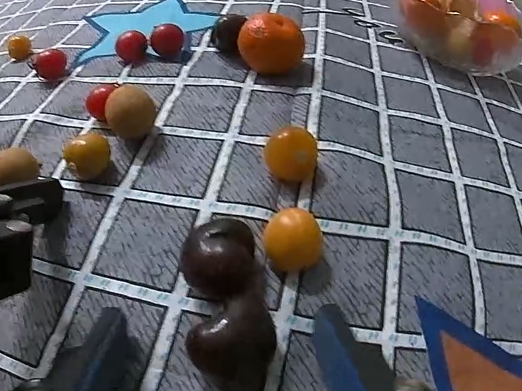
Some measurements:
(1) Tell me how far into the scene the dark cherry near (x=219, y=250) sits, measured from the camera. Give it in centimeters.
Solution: 11.9 centimeters
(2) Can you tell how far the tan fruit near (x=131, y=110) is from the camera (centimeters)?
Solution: 16.5 centimeters
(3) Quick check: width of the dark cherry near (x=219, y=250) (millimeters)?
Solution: 25 millimeters
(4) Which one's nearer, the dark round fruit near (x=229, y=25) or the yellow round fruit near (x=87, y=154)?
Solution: The yellow round fruit
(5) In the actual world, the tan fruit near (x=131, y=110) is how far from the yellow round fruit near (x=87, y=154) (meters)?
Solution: 0.030 meters
